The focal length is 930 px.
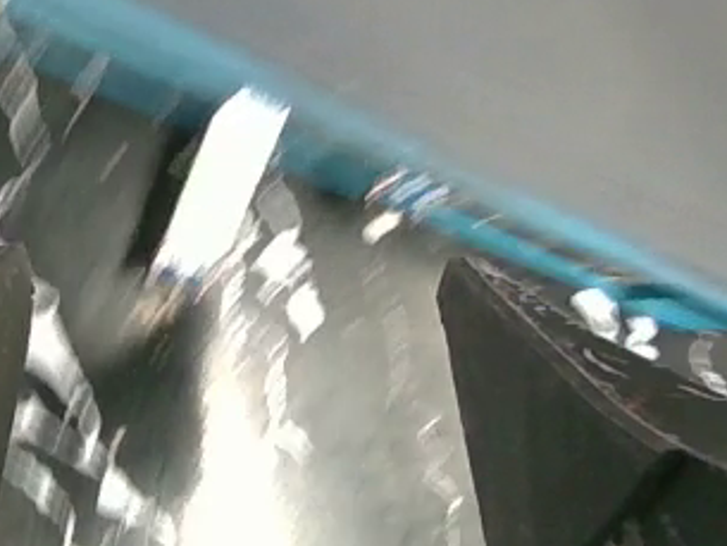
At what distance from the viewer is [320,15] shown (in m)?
0.21

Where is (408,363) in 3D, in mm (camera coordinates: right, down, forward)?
(12, 24, 260)

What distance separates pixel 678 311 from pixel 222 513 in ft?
0.44

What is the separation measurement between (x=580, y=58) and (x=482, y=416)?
13.1cm

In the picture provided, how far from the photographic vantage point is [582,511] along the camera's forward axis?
0.323ft

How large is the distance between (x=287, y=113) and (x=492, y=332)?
99 millimetres

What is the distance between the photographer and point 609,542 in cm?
9.2

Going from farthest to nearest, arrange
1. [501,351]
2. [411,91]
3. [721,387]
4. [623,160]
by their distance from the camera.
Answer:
[721,387] > [623,160] > [411,91] > [501,351]

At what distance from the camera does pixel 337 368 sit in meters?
0.25

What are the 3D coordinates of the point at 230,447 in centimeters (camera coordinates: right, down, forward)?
(-3.4, 4.4, 24.0)

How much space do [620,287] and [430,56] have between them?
0.09 meters

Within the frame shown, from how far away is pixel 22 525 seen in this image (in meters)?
0.22

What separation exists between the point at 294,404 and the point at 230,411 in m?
0.02

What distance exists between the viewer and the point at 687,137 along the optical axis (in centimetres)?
24.6

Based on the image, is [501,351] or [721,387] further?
[721,387]

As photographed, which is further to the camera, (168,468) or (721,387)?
(721,387)

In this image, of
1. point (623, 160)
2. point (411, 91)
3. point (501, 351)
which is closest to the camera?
point (501, 351)

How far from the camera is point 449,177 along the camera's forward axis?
220 millimetres

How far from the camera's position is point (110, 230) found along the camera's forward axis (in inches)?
9.09

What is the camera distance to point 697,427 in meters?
0.09

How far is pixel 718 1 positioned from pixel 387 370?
0.438ft

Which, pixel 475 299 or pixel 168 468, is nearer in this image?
pixel 475 299

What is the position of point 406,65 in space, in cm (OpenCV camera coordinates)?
(1.0, -4.9, 21.7)
